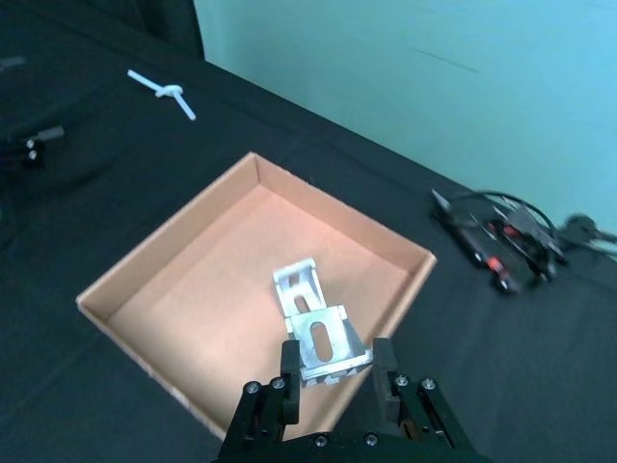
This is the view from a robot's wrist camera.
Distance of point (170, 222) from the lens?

323 millimeters

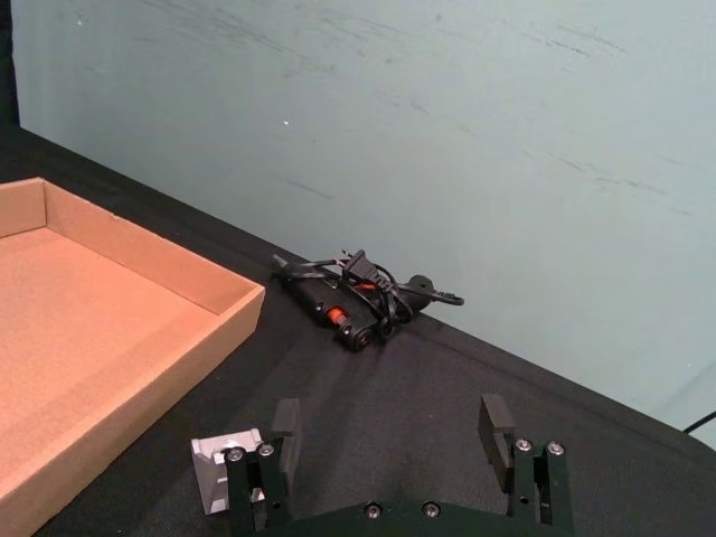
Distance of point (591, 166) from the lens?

596 millimeters

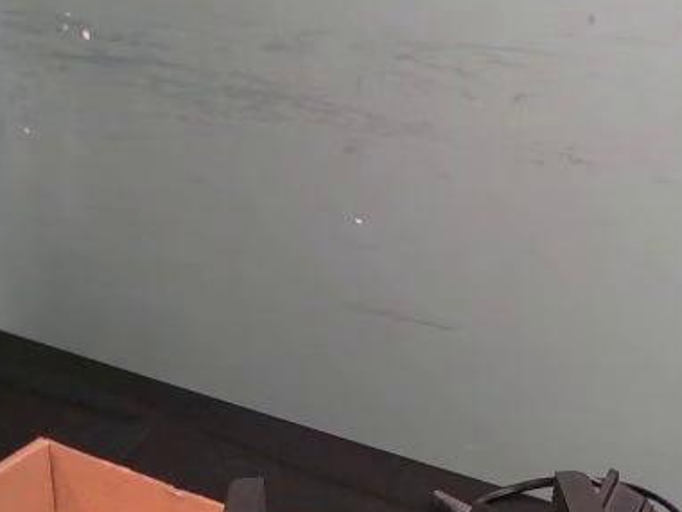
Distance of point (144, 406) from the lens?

417 millimeters

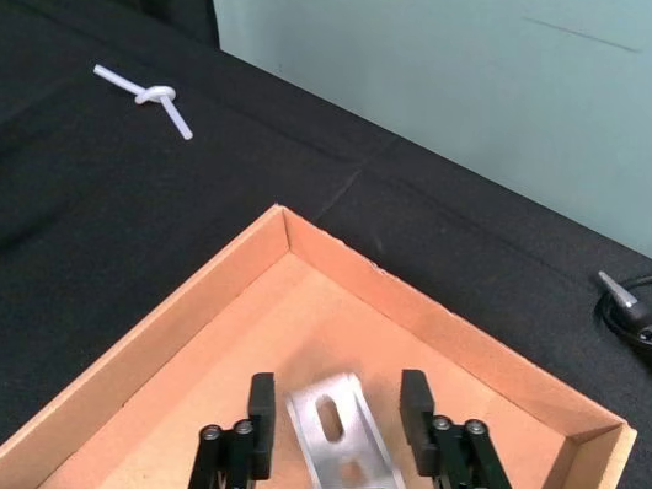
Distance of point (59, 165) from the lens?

354 millimeters

